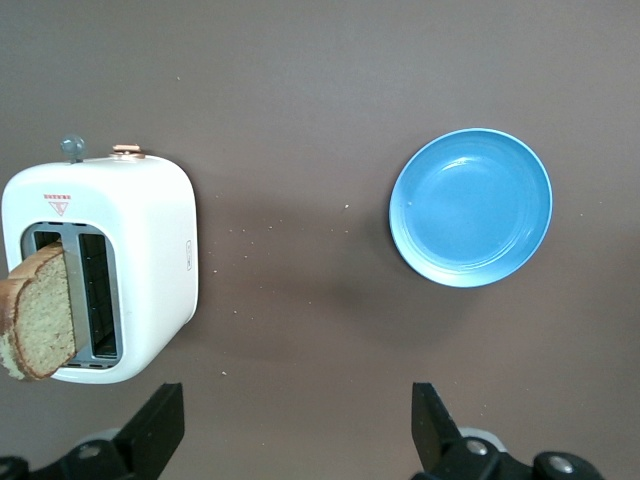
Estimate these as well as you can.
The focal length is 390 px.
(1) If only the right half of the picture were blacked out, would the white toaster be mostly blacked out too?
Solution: No
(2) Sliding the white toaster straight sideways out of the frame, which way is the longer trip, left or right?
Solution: Right
